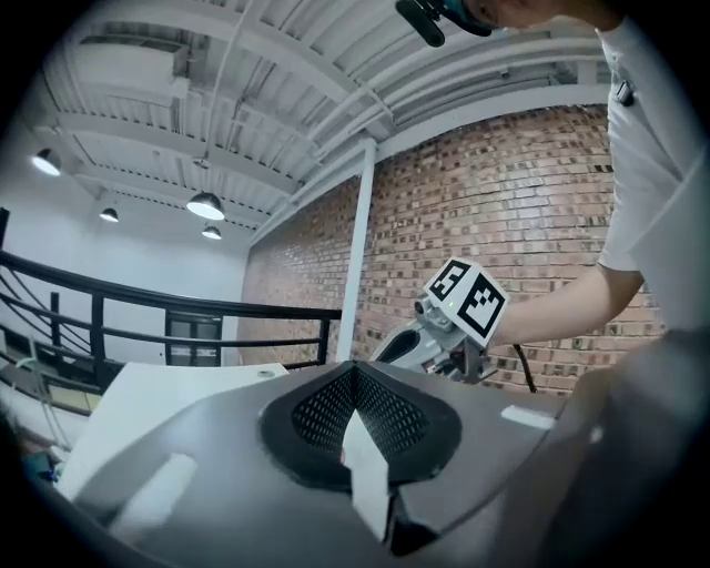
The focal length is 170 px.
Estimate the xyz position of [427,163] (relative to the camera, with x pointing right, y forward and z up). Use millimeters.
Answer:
(531, 1023, 865)

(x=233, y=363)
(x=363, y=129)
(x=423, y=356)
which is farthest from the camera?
(x=233, y=363)

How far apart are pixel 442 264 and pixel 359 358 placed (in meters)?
0.859

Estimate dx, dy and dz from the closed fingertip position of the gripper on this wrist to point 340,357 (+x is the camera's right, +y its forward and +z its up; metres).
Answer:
(-0.110, 0.965, -0.464)

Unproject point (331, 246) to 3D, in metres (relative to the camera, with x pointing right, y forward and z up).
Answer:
(-0.245, 1.681, 0.356)

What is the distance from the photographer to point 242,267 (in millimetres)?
4617

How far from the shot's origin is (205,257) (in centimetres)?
390.4

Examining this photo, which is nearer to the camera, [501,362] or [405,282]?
[501,362]

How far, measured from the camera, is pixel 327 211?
186.5 cm

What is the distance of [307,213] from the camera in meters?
2.258

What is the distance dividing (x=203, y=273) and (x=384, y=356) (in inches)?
228.62

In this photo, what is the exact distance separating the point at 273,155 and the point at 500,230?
2.903m

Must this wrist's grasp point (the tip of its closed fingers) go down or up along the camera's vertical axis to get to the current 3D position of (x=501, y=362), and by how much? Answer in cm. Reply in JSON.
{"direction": "down", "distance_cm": 32.1}

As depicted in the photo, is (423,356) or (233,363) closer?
(423,356)

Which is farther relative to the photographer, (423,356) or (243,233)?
(243,233)

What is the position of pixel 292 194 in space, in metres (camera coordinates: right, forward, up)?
(-1.084, 2.611, 1.505)

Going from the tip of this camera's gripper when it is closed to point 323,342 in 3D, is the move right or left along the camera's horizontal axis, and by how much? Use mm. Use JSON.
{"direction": "left", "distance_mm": 244}

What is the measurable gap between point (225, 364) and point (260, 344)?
5739 millimetres

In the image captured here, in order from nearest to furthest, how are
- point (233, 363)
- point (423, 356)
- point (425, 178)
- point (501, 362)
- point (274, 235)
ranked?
1. point (423, 356)
2. point (501, 362)
3. point (425, 178)
4. point (274, 235)
5. point (233, 363)

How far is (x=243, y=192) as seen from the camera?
3.004m

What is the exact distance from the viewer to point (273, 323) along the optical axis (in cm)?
246.0

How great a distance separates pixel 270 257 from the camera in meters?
3.168

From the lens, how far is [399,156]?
47.80 inches

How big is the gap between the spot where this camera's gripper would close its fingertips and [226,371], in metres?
0.673

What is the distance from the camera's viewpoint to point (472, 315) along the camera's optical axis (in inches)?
5.56

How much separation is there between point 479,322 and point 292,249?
2561 millimetres

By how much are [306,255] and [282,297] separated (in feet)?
2.668
